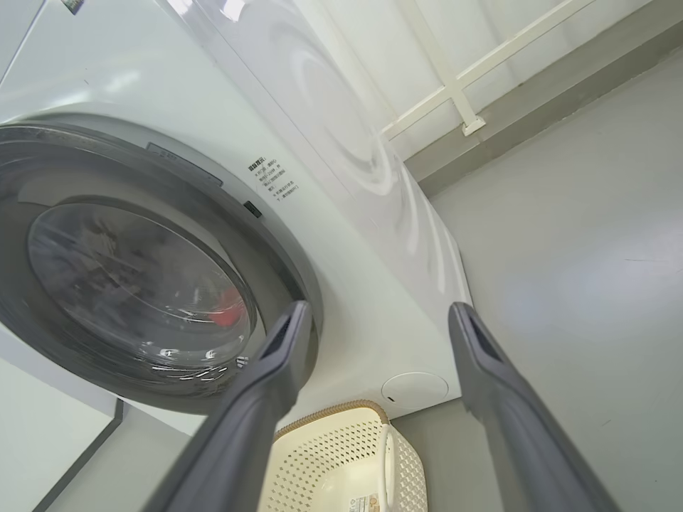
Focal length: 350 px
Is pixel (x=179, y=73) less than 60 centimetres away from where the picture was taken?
yes

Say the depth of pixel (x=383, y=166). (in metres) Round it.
0.65 metres

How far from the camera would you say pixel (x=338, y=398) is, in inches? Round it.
23 inches

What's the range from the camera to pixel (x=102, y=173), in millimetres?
355 millimetres

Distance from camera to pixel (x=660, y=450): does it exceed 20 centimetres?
yes

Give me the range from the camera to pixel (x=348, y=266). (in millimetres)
428 millimetres

